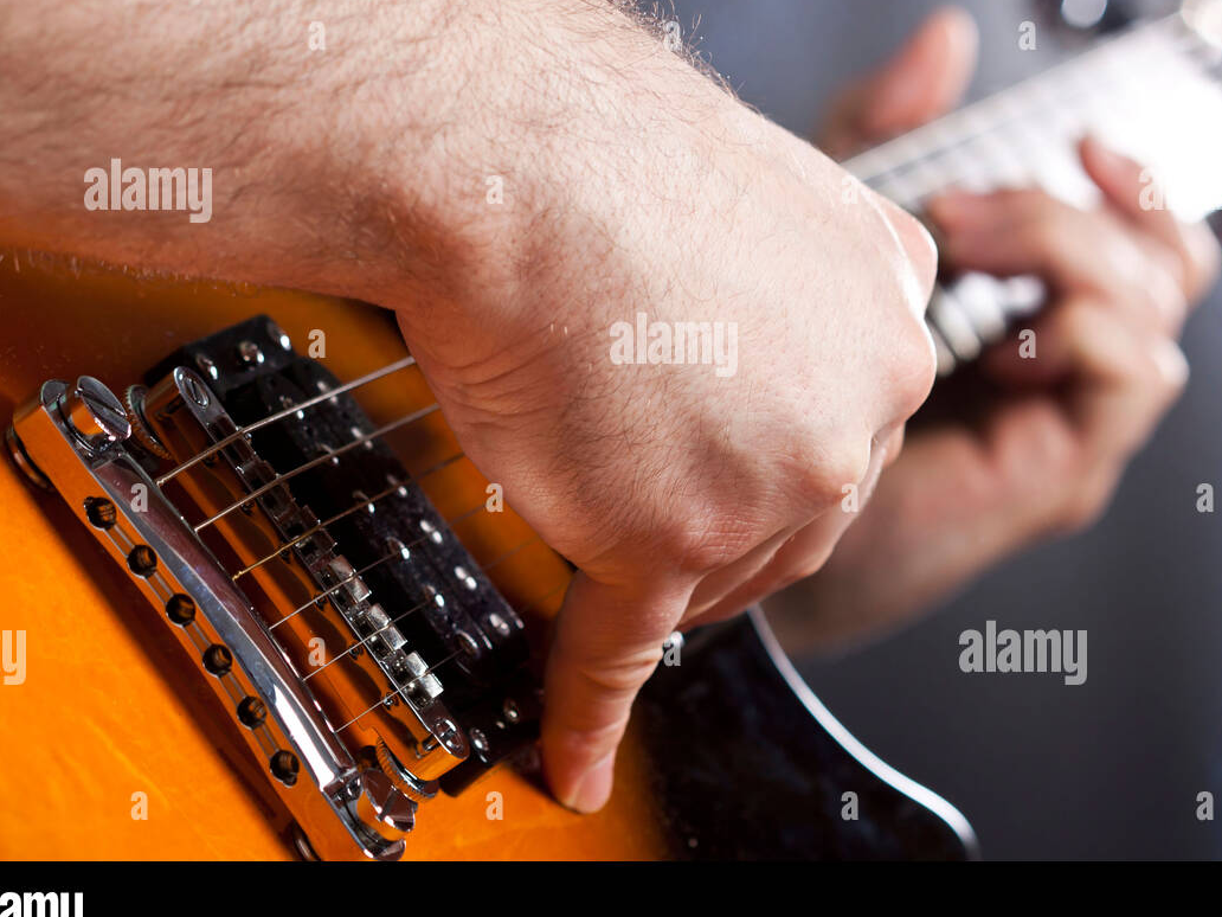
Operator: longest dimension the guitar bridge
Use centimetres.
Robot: Maybe 9.6 centimetres.
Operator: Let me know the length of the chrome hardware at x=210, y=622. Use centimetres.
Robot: Looks like 9.4 centimetres.
